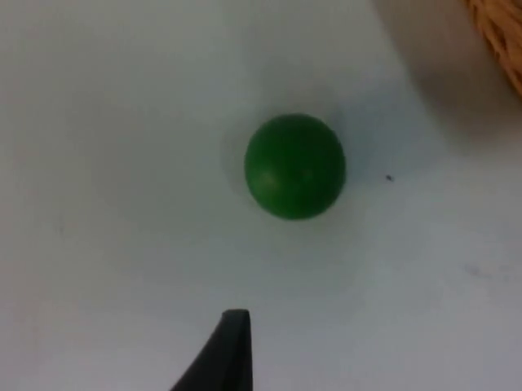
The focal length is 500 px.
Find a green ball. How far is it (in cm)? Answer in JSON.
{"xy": [294, 159], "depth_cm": 19.6}
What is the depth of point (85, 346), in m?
0.23
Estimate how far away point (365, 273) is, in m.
0.24
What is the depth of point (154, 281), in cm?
23.1
